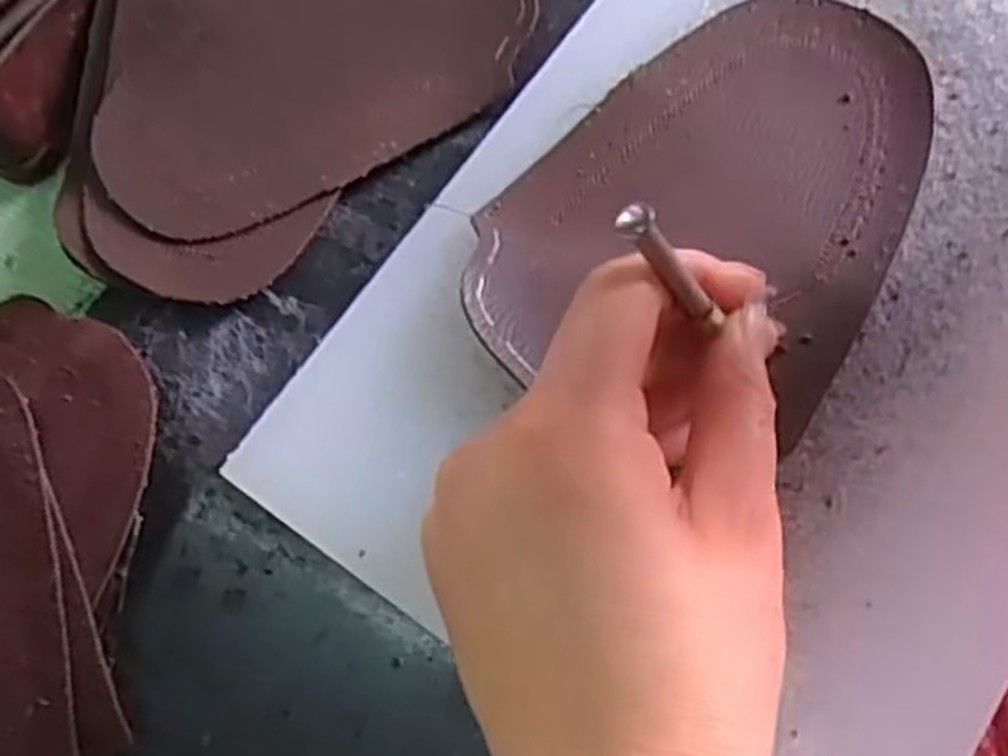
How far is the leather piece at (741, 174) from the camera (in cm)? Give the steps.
Edge pixels: (913, 45), (779, 451)
Actual size ≈ 12.3 cm
Apparent size = √((913 − 779)² + (451 − 45)²) = 428 px
Focal length ≈ 880 px
Distance = focal length × actual size / apparent size = 880 × 12.3 / 428 = 25.3 cm
